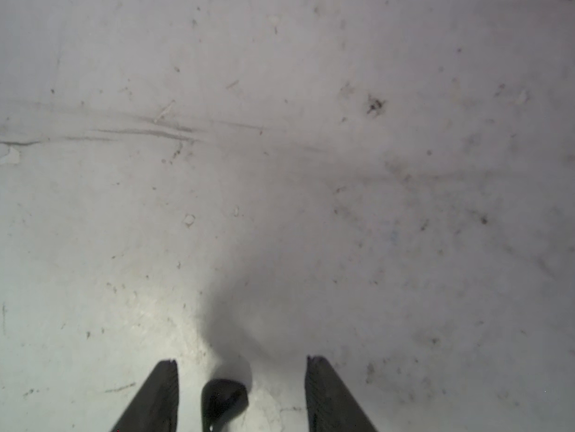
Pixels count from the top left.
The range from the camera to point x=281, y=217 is 11.0 centimetres.
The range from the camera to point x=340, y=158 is 10.8 centimetres.
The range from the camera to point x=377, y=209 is 11.0 centimetres.
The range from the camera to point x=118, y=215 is 10.9 centimetres.
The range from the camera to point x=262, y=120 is 10.6 centimetres.
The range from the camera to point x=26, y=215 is 10.8 centimetres.
